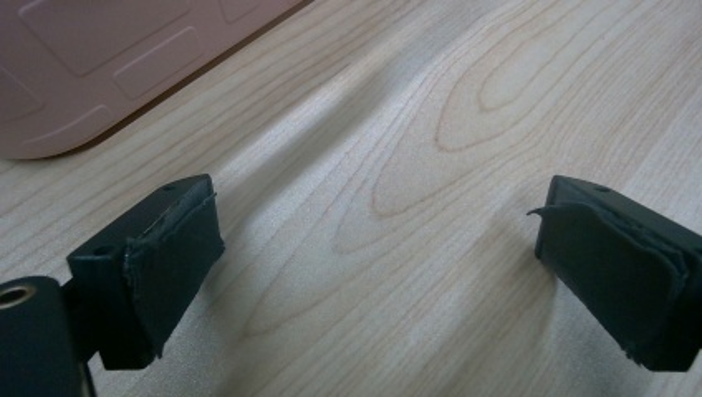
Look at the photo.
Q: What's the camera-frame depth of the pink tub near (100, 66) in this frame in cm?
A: Roughly 9.5 cm from the viewpoint.
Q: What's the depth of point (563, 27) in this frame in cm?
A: Roughly 13.5 cm from the viewpoint.
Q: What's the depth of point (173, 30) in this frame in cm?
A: Roughly 10.3 cm from the viewpoint.
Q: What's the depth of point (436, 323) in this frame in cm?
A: Roughly 9.3 cm from the viewpoint.
